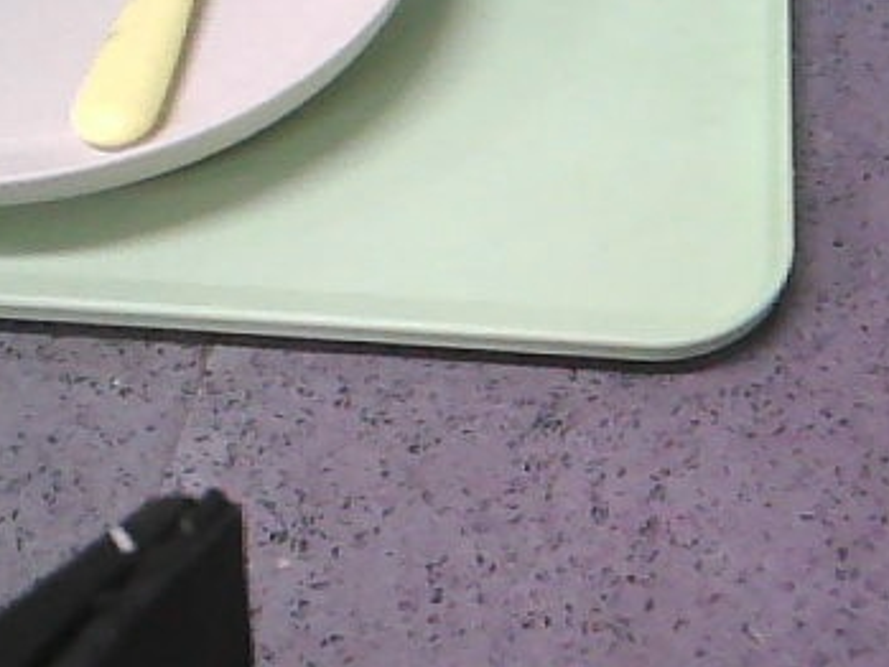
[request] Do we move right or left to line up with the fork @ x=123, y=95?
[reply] For the fork @ x=123, y=95, it's left.
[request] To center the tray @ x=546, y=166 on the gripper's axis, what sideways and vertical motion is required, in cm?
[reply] Move 2.5 centimeters left and 3.3 centimeters down.
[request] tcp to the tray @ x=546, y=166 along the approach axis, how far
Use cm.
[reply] Still 23.0 centimeters.
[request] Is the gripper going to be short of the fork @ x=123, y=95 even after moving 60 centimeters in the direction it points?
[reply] nope
